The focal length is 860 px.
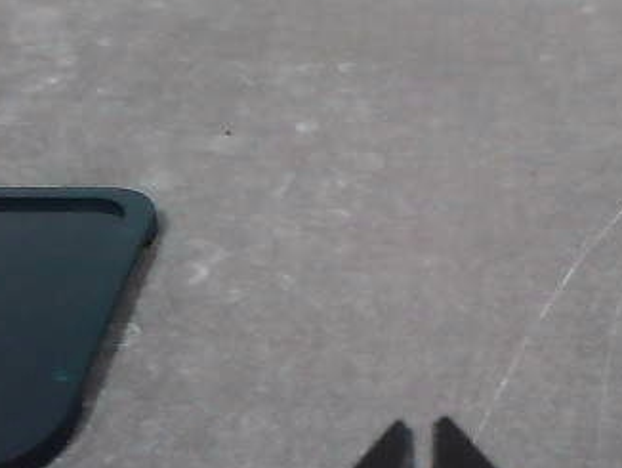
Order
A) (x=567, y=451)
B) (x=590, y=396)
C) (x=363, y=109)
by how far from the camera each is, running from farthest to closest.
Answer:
(x=363, y=109), (x=590, y=396), (x=567, y=451)

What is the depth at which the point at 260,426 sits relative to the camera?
283 millimetres

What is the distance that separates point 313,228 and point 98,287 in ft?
0.308

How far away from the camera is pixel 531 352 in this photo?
0.307 m

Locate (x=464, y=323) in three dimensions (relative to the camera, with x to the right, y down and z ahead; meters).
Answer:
(0.058, 0.034, 0.322)

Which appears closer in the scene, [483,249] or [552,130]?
[483,249]

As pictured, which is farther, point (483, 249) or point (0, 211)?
point (0, 211)

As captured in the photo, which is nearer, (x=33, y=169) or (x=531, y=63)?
(x=33, y=169)

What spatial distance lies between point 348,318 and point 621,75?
0.947 feet

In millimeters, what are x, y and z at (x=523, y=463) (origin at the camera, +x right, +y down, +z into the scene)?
(66, 72, 264)

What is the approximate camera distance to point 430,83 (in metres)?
0.510

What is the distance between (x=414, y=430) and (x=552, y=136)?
0.228 meters

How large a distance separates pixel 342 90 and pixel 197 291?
201 millimetres

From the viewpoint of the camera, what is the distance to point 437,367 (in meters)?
0.303

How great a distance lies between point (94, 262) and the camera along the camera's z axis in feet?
1.170

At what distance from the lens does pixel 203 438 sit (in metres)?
0.280

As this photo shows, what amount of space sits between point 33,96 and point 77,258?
176 mm

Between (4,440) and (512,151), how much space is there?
274 mm

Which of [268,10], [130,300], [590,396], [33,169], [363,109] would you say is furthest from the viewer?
[268,10]

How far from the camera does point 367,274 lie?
1.152 ft

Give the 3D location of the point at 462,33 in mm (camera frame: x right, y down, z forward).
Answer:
(103, -136, 577)

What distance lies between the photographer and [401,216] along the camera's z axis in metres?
0.387

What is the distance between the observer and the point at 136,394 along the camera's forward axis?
29.8cm
